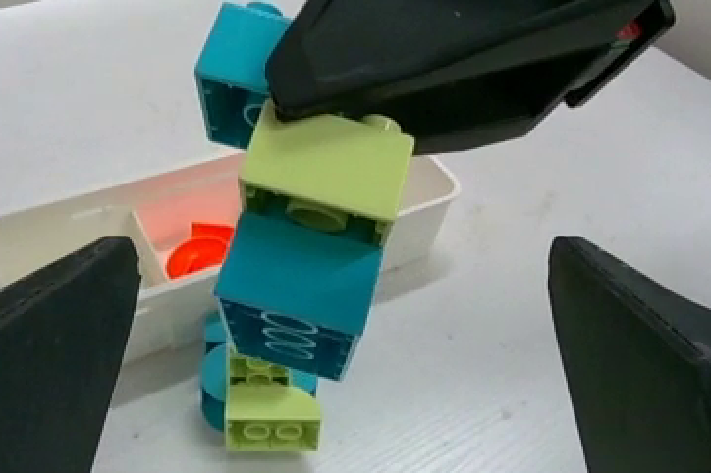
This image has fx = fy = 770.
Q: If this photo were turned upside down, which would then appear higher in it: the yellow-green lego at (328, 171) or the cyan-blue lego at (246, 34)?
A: the yellow-green lego
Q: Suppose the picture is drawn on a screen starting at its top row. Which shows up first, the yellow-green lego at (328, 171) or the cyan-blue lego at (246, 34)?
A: the cyan-blue lego
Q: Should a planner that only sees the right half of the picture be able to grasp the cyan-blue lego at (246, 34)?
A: no
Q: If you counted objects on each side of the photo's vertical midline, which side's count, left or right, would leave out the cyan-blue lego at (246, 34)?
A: right
